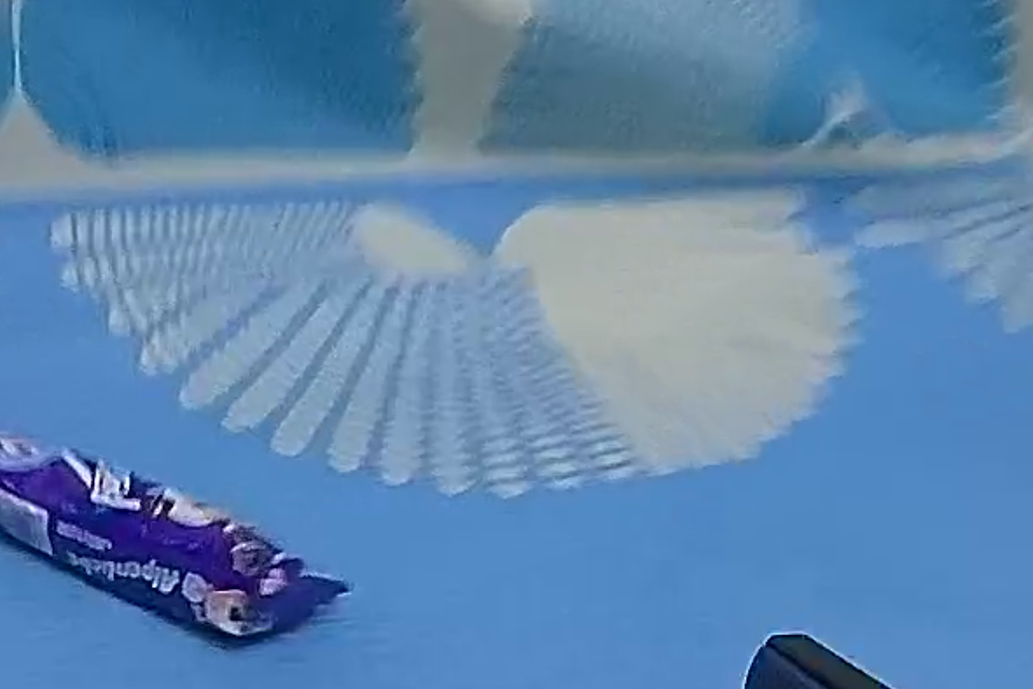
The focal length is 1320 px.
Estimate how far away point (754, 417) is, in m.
0.38
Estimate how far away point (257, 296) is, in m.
0.42
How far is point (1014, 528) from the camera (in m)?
0.34
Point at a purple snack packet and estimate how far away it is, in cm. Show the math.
Pixel: (135, 535)
Edges: (91, 579), (135, 478)
Size in pixels = √((135 − 91)² + (579 − 478)²) = 110 px
Physical size ≈ 2.7 cm
Distance from the camera = focal length × physical size / size in pixels = 1320 × 2.7 / 110 = 32.4 cm
